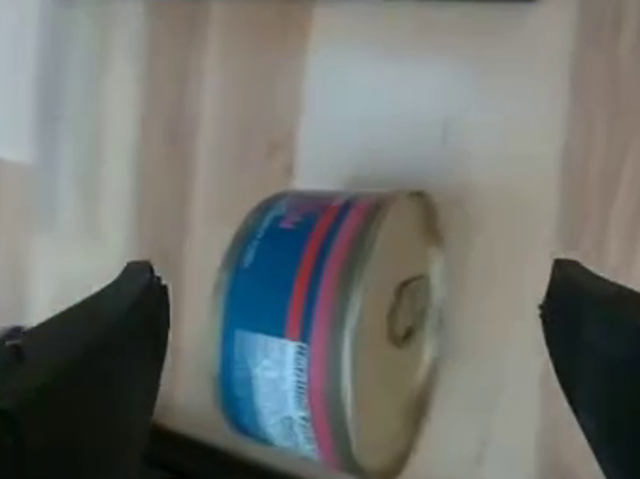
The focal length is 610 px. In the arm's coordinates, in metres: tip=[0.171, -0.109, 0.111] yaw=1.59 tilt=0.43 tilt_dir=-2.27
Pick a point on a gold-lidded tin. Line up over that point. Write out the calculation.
Gold-lidded tin: pixel (327, 278)
Going straight down, the gripper lands at: (427, 228)
Offset right in the picture ~ -0.022 m
Offset up in the picture ~ -0.010 m
Picture right, in the arm's axes = (cos(yaw), sin(yaw)) = (cos(1.59), sin(1.59)) = (-0.019, 1.000)
Picture up, in the arm's axes = (-sin(yaw), cos(yaw)) = (-1.000, -0.019)
Move = offset right * picture right + offset up * picture up = -0.022 * (-0.019, 1.000) + (-0.010) * (-1.000, -0.019) = (0.010, -0.022) m
New position = tip + move = (0.171, -0.109) + (0.010, -0.022) = (0.181, -0.131) m
Length of the move = sqrt(0.010**2 + (-0.022)**2) = 0.024 m
Lined up to begin with (within 0.02 m)? 0.024 >= 0.02, so no
